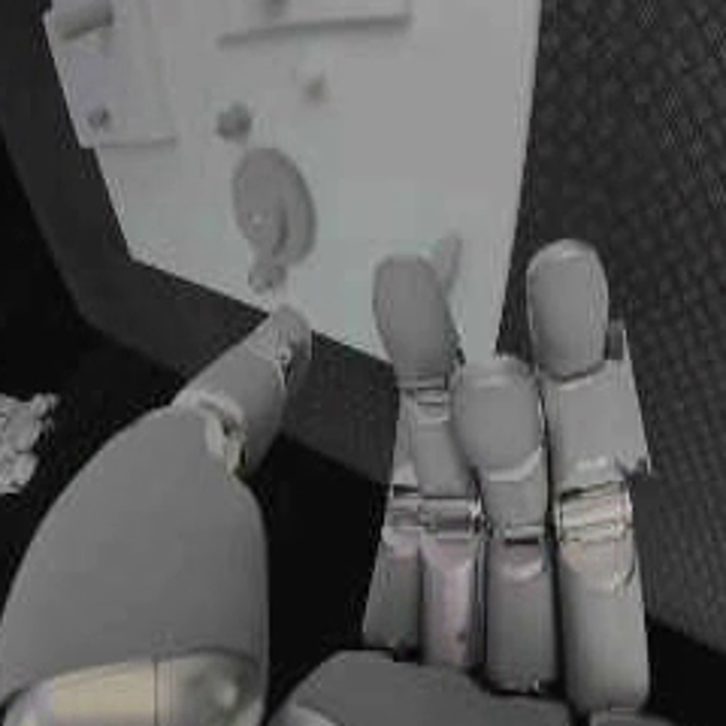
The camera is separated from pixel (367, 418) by 0.325 meters.
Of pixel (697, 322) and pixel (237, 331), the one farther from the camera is pixel (237, 331).
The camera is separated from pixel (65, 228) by 0.487 meters.
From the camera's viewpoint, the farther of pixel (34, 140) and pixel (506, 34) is pixel (34, 140).
